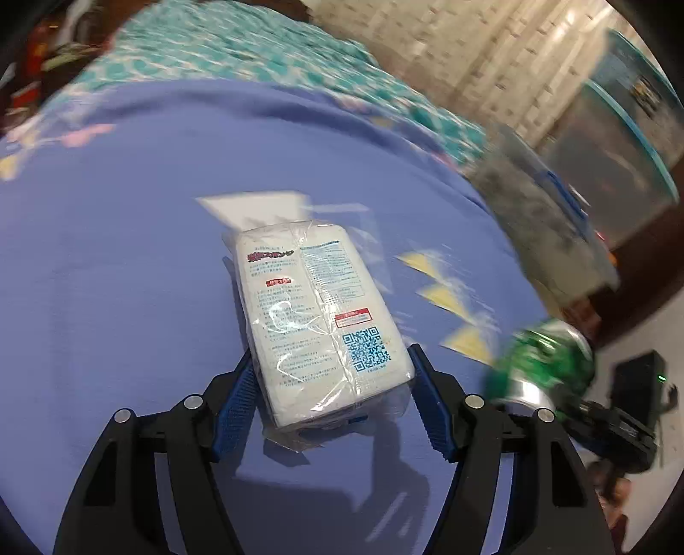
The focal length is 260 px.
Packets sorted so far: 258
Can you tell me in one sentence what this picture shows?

My gripper's two fingers are around a white packet in clear plastic, over a blue-purple fabric surface.

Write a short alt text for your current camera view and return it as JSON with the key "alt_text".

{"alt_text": "A black and blue gripper around a plastic-wrapped white packet with printed text and a QR code, above blue fabric"}

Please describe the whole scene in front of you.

A white packet with Japanese text and a blue QR code sits between my gripper fingers, above a blue-purple cloth with some yellow and white shapes on it. Behind it is a teal and white patterned fabric, with clear plastic containers on the right. A shiny green and silver object is near the right-hand finger.

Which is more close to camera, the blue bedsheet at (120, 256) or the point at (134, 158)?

The blue bedsheet at (120, 256).

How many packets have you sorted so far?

258 packets

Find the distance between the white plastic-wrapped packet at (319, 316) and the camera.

Approx. 0.110 metres.

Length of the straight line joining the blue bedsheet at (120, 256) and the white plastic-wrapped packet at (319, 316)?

Approx. 0.125 metres.

